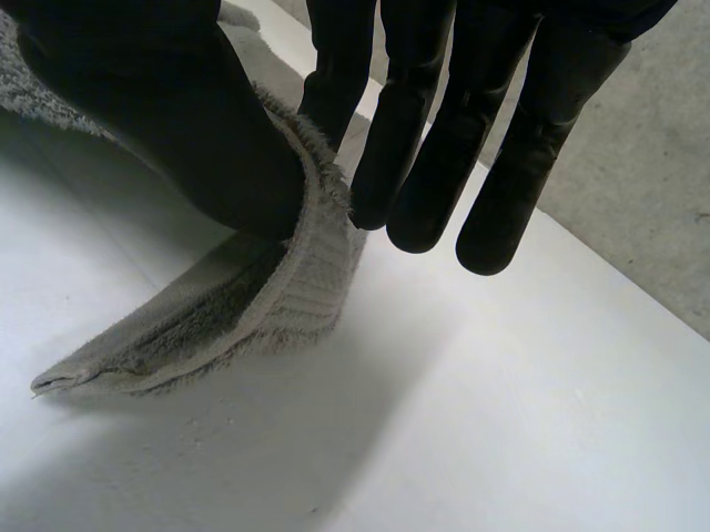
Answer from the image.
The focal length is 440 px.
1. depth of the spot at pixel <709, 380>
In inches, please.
Approximately 18.5 inches.
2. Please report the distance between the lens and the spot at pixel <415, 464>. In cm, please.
Somewhere near 26.1 centimetres.
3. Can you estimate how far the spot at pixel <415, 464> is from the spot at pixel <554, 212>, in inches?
Looks like 17.7 inches.
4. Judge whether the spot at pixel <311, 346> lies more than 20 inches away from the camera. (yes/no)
No.
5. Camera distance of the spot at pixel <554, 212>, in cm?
The camera is 59.3 centimetres from the spot at pixel <554, 212>.
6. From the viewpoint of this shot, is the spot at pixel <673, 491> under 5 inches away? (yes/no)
No.
